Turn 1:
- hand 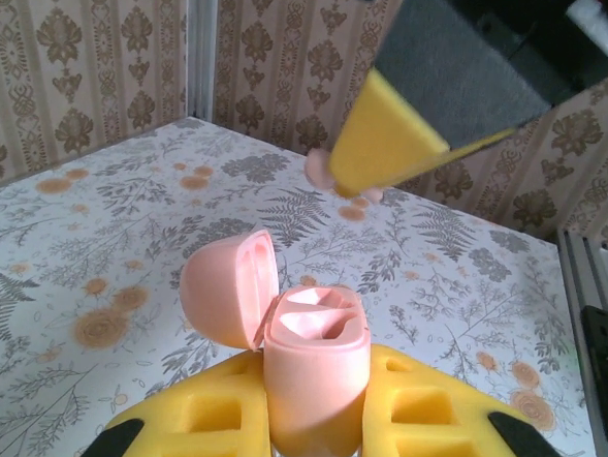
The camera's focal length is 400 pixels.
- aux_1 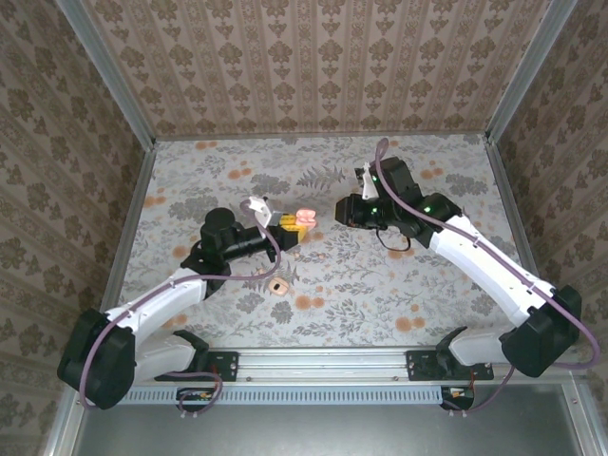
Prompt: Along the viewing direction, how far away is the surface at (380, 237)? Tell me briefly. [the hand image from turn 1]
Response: 56.3 cm or so.

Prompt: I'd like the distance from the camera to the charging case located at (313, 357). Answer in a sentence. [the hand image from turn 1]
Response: It's 6.7 cm away.

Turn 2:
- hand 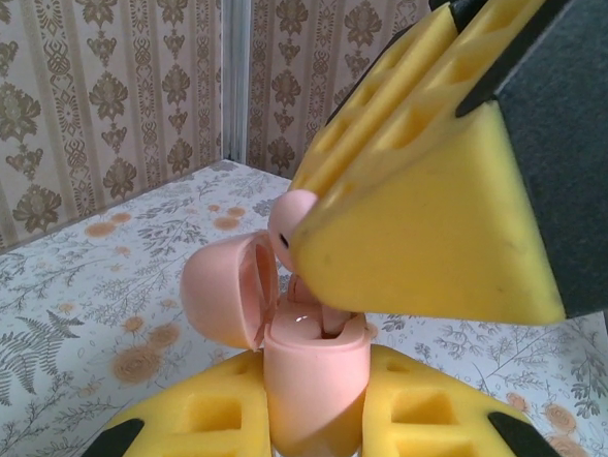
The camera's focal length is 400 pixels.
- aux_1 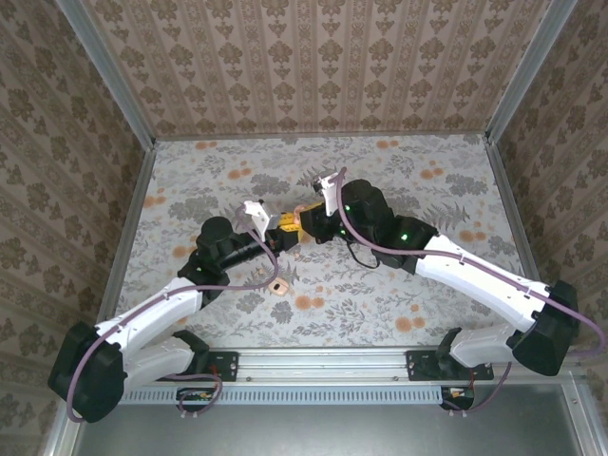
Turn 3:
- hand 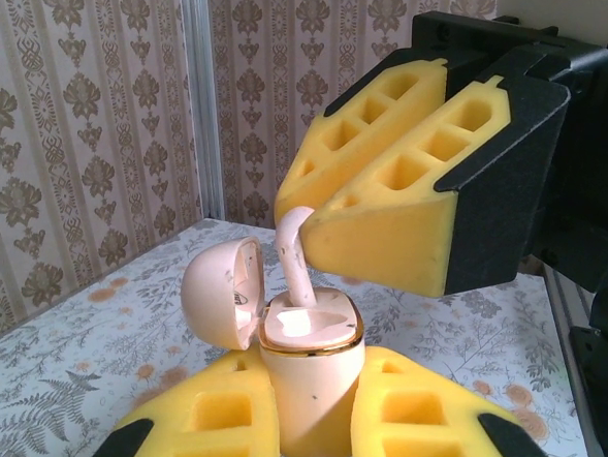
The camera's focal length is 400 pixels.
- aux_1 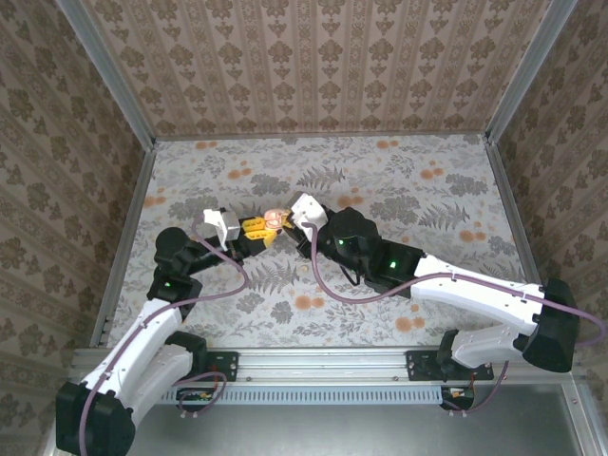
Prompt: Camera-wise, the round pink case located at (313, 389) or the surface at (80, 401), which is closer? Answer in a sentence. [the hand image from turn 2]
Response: I'd say the round pink case located at (313, 389).

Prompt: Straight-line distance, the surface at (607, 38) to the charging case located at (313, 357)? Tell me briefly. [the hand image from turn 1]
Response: Just about 12.2 cm.

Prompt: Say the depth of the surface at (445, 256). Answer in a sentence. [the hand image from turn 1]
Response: The camera is 55.1 cm from the surface at (445, 256).

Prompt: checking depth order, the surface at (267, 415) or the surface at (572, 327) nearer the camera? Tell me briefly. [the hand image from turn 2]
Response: The surface at (267, 415), it seems.

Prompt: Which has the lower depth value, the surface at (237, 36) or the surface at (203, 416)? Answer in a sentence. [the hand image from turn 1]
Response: The nearer one is the surface at (203, 416).

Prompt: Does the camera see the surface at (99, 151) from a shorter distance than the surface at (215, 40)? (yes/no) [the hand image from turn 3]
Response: yes

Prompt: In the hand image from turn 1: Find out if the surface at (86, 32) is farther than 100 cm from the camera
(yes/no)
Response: no

